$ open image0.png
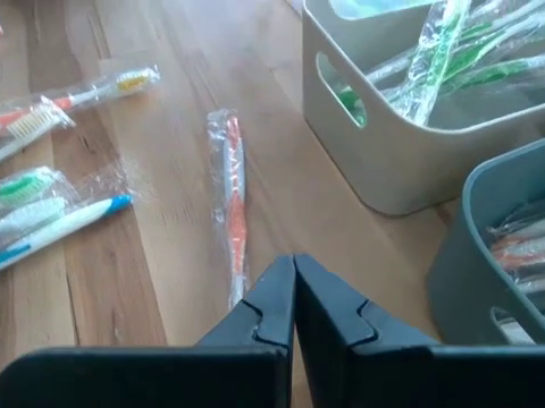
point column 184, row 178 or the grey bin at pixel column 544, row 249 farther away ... point column 184, row 178
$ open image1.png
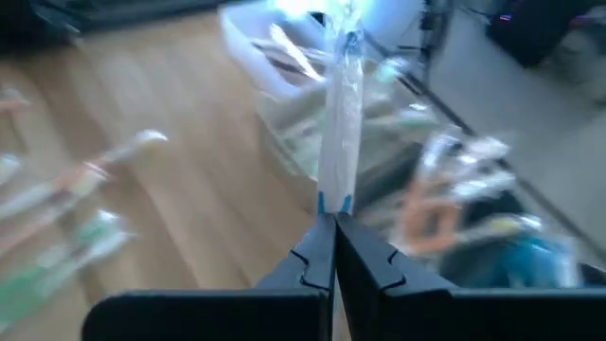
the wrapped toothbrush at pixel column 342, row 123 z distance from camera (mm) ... 117
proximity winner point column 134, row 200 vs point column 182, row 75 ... point column 134, row 200
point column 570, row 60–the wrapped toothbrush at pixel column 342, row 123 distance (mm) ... 3120
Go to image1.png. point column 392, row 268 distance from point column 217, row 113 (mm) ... 395
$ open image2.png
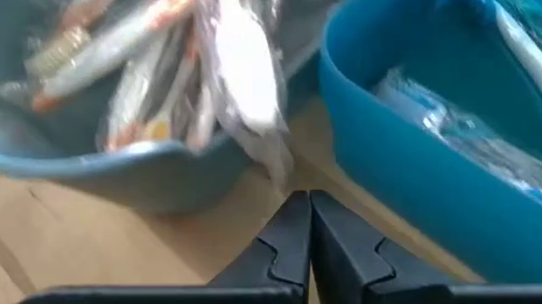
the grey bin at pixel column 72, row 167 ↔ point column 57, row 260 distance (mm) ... 92
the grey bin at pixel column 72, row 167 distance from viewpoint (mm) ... 72
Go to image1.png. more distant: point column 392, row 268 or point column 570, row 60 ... point column 570, row 60
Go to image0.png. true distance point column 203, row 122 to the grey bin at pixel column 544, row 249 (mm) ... 223
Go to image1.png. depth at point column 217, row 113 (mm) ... 420
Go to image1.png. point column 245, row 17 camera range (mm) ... 464
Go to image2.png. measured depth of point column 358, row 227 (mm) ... 80
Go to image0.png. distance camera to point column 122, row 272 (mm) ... 204
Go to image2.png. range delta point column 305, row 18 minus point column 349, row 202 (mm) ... 38
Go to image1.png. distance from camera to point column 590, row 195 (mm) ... 1707
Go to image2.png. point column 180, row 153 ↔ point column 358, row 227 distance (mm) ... 41
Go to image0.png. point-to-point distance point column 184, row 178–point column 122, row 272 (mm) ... 73
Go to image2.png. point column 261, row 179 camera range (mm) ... 153
